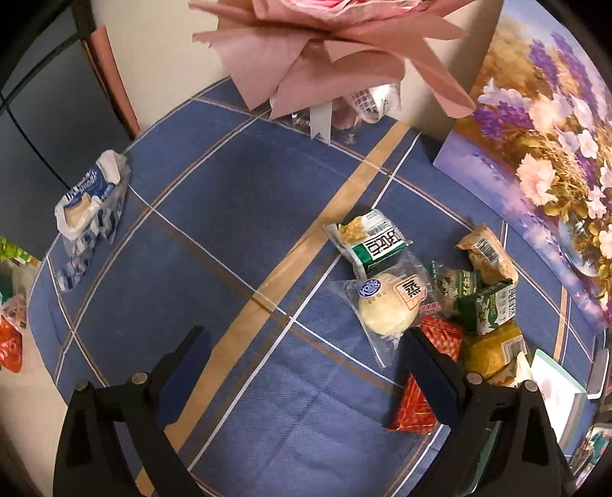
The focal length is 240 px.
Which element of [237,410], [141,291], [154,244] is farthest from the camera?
[154,244]

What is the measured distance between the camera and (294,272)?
0.233 meters

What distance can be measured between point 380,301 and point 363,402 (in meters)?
0.100

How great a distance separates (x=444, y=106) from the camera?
0.154m

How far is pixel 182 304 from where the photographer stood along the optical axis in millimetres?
216

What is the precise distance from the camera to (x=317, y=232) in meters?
0.250

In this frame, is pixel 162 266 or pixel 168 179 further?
pixel 168 179

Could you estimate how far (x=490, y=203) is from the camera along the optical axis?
0.271 metres

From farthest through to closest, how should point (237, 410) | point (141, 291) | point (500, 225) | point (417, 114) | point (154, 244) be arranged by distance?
point (417, 114) > point (500, 225) > point (154, 244) > point (141, 291) > point (237, 410)

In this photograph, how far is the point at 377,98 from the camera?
0.589ft

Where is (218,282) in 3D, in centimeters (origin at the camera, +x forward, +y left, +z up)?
(22.6, 8.7, -2.1)

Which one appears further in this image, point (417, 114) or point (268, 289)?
point (417, 114)

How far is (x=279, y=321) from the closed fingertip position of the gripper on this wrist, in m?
0.089

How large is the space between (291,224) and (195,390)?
200 mm

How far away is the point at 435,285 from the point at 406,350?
14.8cm

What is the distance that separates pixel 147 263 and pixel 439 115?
48.7 cm

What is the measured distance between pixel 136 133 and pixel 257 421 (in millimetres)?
1522

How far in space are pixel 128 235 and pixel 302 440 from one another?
315mm

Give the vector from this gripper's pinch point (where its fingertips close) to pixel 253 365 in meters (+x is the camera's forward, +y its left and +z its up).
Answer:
(0.067, 0.047, -0.060)

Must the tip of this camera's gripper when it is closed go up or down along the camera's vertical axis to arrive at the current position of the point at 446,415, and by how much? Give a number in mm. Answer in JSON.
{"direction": "down", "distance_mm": 20}

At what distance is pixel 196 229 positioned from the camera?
0.248m

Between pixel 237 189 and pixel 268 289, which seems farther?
pixel 237 189

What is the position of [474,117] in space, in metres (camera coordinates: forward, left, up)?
(0.206, -0.225, 0.192)

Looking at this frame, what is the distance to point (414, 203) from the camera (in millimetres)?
271

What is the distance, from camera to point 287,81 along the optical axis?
0.192 m

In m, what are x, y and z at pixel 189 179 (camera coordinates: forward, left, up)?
(0.278, 0.158, 0.113)

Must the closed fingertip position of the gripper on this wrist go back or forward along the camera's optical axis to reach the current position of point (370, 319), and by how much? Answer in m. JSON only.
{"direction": "forward", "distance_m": 0.049}
